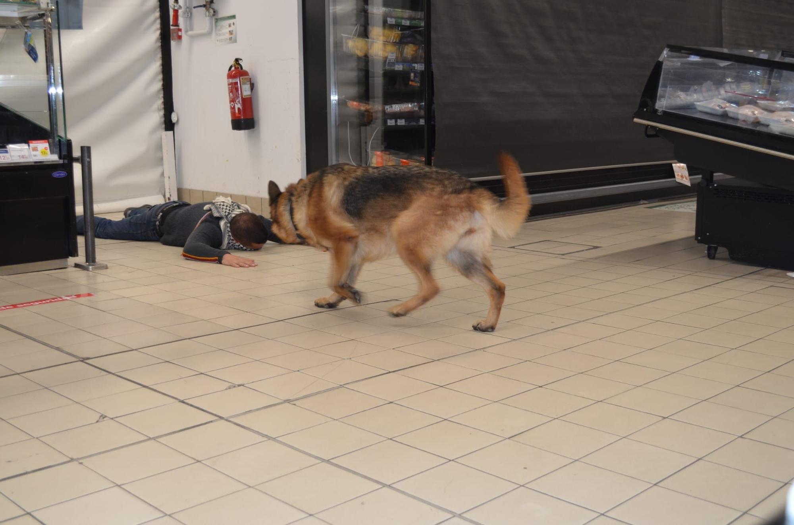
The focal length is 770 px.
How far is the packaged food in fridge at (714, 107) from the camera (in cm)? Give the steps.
Edge pixels: (694, 103), (733, 105)
Real size ≈ 34.8 cm
Size in pixels = √((733 − 694)² + (105 − 103)²) = 39 px
Depth = focal length × real size / size in pixels = 770 × 34.8 / 39 = 687.1 cm
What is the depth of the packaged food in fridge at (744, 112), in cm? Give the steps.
Edge pixels: (726, 109), (767, 113)
Real size ≈ 35.7 cm
Size in pixels = √((767 − 726)² + (113 − 109)²) = 41 px
Depth = focal length × real size / size in pixels = 770 × 35.7 / 41 = 670.5 cm
